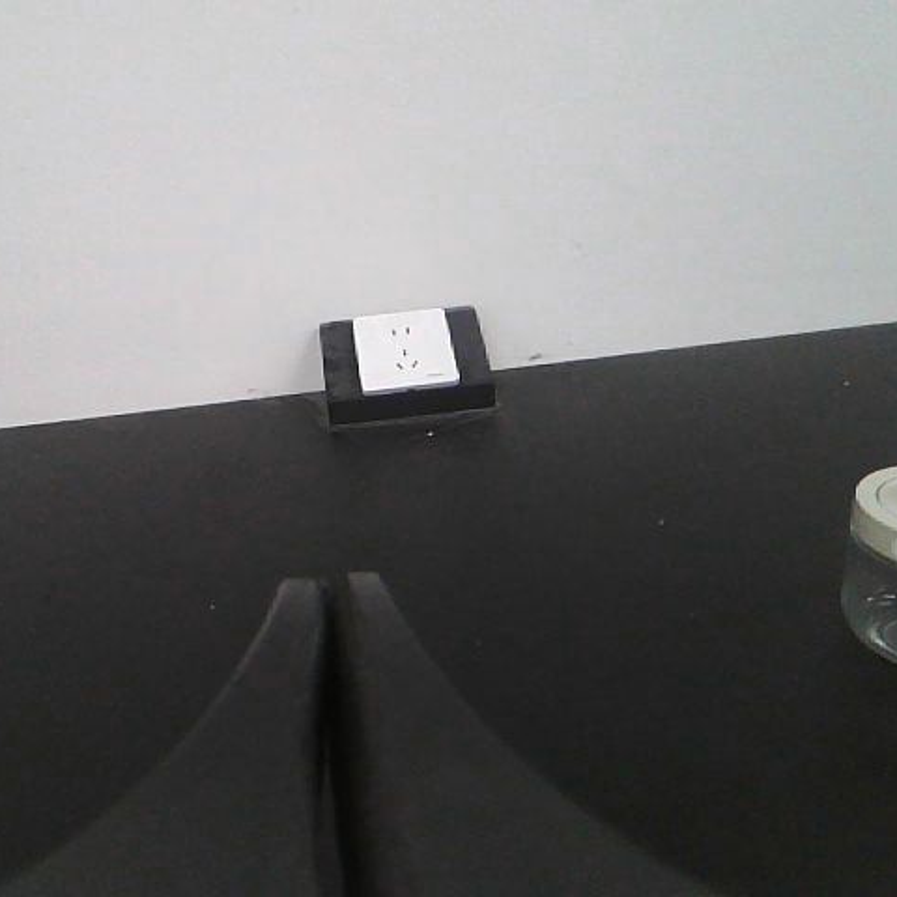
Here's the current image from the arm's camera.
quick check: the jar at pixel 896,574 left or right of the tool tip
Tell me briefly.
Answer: Pretty sure it's right.
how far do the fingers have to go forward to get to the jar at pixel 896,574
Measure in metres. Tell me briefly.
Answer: Looks like 0.260 metres.
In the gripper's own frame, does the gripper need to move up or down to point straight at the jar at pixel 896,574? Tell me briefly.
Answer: Move the gripper down.
